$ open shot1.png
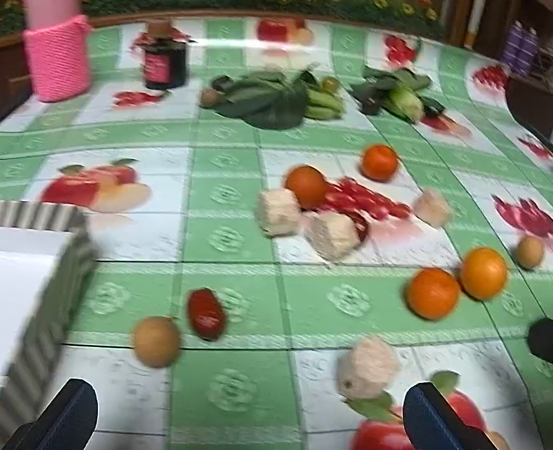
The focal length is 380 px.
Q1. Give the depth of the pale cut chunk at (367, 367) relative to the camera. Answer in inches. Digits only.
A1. 6.1

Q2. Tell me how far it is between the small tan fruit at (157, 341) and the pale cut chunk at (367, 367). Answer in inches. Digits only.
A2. 3.7

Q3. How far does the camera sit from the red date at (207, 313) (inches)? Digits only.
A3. 6.9

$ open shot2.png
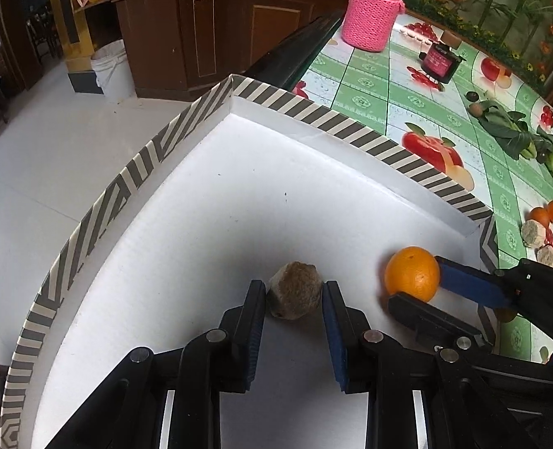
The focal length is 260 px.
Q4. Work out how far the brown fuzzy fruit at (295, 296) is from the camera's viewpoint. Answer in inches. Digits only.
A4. 4.4

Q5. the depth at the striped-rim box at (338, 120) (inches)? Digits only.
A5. 6.4

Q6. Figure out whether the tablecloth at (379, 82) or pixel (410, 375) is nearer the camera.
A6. pixel (410, 375)

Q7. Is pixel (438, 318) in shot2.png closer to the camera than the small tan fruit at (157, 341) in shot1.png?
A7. yep

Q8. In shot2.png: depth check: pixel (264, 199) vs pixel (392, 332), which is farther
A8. pixel (264, 199)

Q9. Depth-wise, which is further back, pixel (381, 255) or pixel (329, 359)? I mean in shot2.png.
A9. pixel (381, 255)

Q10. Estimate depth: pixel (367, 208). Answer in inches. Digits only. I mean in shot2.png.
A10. 6.5

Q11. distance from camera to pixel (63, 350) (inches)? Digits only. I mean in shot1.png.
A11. 6.3

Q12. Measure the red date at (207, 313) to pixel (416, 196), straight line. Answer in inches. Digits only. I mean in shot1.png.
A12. 8.4

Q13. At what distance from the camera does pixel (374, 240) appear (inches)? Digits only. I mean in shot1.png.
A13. 10.0

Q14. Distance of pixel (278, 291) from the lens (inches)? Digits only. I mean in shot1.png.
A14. 8.3

